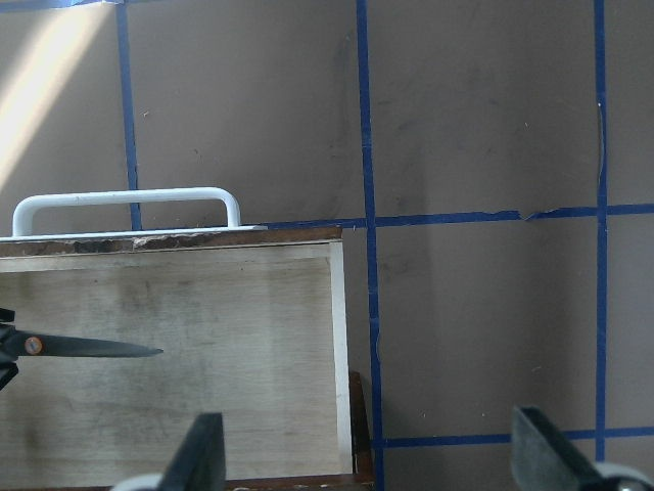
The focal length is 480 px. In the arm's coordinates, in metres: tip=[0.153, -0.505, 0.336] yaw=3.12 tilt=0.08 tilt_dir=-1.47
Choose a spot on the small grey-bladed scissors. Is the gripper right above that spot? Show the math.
Small grey-bladed scissors: pixel (16, 343)
Spot straight below the gripper: (347, 294)
Offset right in the image: about -0.211 m
Offset up in the image: about -0.002 m
Image right, in the arm's axes = (cos(yaw), sin(yaw)) = (cos(3.12), sin(3.12)) = (-1.000, 0.022)
Image up, in the arm's axes = (-sin(yaw), cos(yaw)) = (-0.022, -1.000)
Move = offset right * image right + offset up * image up = -0.211 * (-1.000, 0.022) + (-0.002) * (-0.022, -1.000) = (0.211, -0.003) m
New position = tip + move = (0.153, -0.505) + (0.211, -0.003) = (0.364, -0.508) m
Distance to move = sqrt(0.211^2 + (-0.003)^2) = 0.211 m
Lined up (within 0.02 m)? 0.211 >= 0.02, so no
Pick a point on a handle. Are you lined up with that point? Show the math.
Handle: pixel (31, 205)
Spot straight below the gripper: (347, 294)
Offset right in the image: about -0.231 m
Offset up in the image: about 0.089 m
Image right, in the arm's axes = (cos(yaw), sin(yaw)) = (cos(3.12), sin(3.12)) = (-1.000, 0.022)
Image up, in the arm's axes = (-sin(yaw), cos(yaw)) = (-0.022, -1.000)
Move = offset right * image right + offset up * image up = -0.231 * (-1.000, 0.022) + 0.089 * (-0.022, -1.000) = (0.229, -0.094) m
New position = tip + move = (0.153, -0.505) + (0.229, -0.094) = (0.382, -0.599) m
Distance to move = sqrt(0.229^2 + (-0.094)^2) = 0.248 m
Lined up (within 0.02 m)? 0.248 >= 0.02, so no
